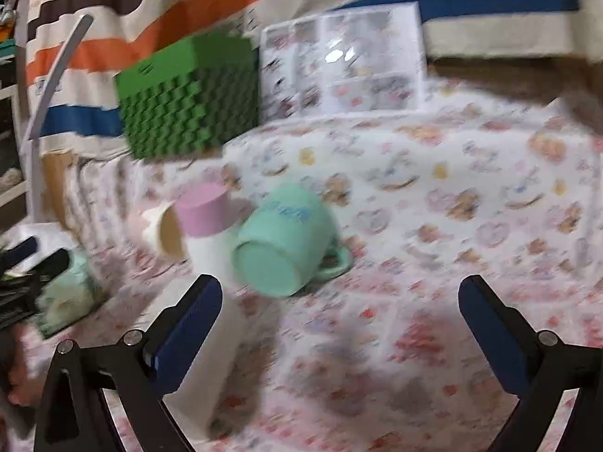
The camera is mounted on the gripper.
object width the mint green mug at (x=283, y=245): 11 cm.
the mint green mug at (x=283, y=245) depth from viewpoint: 24 cm.
